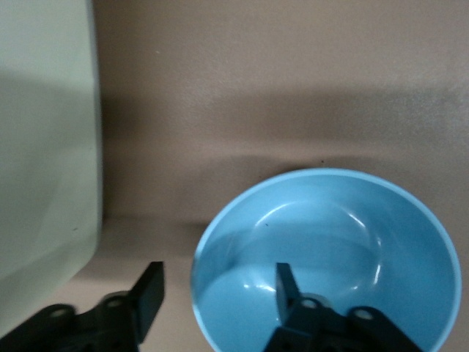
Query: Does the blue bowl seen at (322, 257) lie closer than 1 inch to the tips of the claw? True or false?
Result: False
